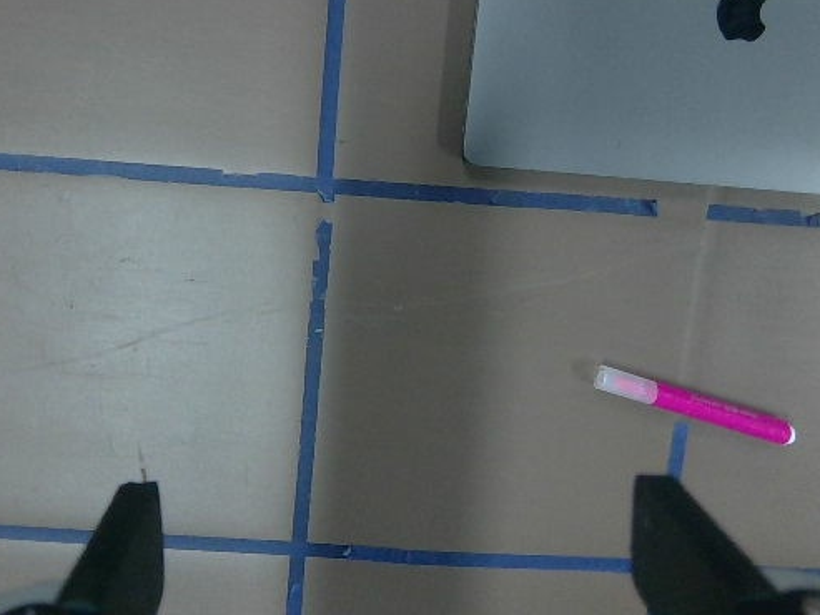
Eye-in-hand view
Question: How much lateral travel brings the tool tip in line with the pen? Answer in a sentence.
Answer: The off-center distance of the pen from the gripper centerline is 214 mm to the right.

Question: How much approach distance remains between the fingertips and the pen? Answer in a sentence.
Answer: The forward distance from the fingertips along the gripper's pointing direction to the pen is 321 mm.

